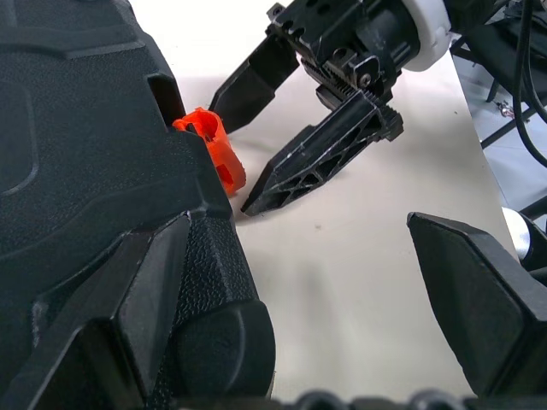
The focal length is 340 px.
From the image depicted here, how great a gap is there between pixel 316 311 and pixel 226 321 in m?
0.066

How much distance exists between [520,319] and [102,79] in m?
0.140

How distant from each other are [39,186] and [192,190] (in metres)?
0.043

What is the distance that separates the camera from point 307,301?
14.2cm

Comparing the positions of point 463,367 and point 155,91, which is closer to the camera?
point 463,367

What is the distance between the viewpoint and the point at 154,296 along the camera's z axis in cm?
7.3

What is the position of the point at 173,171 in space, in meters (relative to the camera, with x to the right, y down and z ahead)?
(-0.031, -0.011, 0.105)

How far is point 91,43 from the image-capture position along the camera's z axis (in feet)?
0.426

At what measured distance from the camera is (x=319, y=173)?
0.459ft

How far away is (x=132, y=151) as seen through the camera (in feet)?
0.351

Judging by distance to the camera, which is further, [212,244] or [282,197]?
[282,197]

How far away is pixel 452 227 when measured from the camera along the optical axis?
8.2cm

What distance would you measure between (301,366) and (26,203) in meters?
0.106

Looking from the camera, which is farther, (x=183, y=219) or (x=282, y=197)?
(x=282, y=197)

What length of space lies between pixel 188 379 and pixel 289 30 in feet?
0.452

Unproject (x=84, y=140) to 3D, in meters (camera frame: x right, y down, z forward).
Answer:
(-0.060, -0.021, 0.106)

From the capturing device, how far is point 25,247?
84 mm

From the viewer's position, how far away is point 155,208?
9.7 cm

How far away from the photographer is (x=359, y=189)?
0.601 feet

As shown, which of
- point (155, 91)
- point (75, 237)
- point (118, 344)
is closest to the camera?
point (118, 344)

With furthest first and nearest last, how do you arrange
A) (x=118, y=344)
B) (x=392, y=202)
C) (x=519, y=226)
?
1. (x=519, y=226)
2. (x=392, y=202)
3. (x=118, y=344)

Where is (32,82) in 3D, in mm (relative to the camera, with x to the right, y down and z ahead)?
(-84, -43, 116)

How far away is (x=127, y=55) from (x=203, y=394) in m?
0.123
